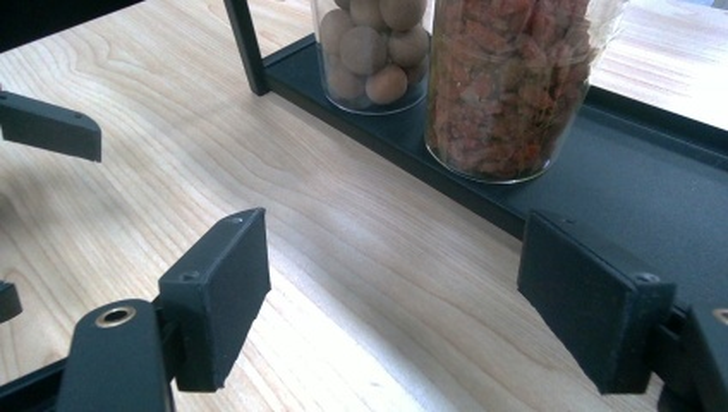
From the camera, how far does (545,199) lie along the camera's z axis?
186 millimetres

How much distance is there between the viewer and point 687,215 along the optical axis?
0.178 metres

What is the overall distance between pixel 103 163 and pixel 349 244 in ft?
0.560

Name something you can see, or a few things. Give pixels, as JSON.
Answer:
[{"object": "taller jar", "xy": [505, 88]}, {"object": "ball jar", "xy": [370, 52]}]

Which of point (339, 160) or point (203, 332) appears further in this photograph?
point (339, 160)

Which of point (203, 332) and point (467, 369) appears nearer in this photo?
point (203, 332)

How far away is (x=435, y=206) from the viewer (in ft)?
0.667

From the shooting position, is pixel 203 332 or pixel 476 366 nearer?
pixel 203 332

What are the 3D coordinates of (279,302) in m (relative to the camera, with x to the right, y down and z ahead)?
(-0.039, 0.044, 0.170)

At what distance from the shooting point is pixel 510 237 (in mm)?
185

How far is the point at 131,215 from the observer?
207 millimetres

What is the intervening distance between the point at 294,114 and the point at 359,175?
7.8cm

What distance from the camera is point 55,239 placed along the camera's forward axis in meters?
0.201

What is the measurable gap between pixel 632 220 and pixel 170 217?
9.33 inches

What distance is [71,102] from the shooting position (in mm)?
282

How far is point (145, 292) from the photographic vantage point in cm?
17.5

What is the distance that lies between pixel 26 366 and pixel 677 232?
29.3 cm

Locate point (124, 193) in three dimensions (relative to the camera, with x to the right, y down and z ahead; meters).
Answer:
(-0.141, -0.008, 0.218)
